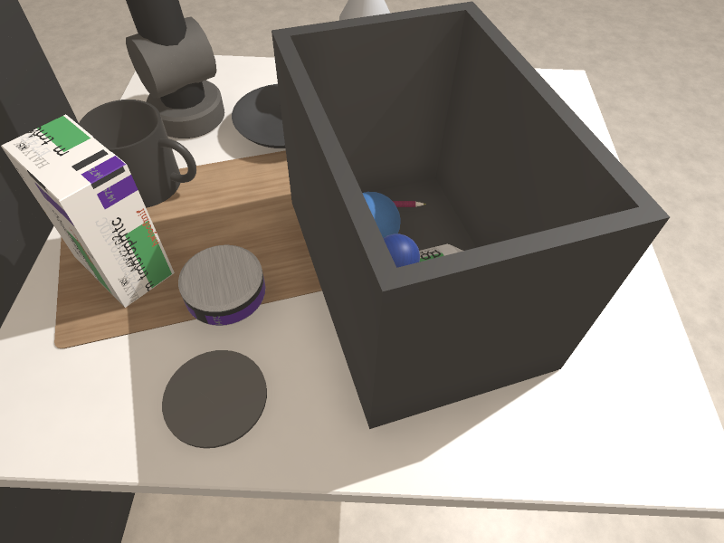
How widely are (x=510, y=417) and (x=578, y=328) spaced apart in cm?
10.7

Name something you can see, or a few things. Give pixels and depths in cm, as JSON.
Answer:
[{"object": "can", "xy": [222, 285], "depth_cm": 52.8}, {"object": "coaster", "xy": [214, 399], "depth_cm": 48.9}, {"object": "mug", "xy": [145, 154], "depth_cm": 58.4}, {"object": "box", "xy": [92, 206], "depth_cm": 45.1}]

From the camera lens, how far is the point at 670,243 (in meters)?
1.829

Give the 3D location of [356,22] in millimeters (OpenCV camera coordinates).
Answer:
(-5, -230, 484)

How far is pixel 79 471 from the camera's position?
0.451 m

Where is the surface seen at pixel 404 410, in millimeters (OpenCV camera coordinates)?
(38, 124, 468)

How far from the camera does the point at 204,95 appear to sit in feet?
2.365

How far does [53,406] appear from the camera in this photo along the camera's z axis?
1.594 feet

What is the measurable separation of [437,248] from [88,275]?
38.0 centimetres

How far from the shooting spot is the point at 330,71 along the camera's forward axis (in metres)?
0.507

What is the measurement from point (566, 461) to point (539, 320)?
5.87 inches

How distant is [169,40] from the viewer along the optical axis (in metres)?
0.632

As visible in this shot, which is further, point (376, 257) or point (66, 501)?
point (66, 501)

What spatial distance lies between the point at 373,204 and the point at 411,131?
111mm

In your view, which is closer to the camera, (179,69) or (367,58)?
(367,58)

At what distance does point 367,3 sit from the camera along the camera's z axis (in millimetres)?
628

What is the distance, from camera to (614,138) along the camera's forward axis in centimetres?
216.9

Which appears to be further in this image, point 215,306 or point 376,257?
point 215,306
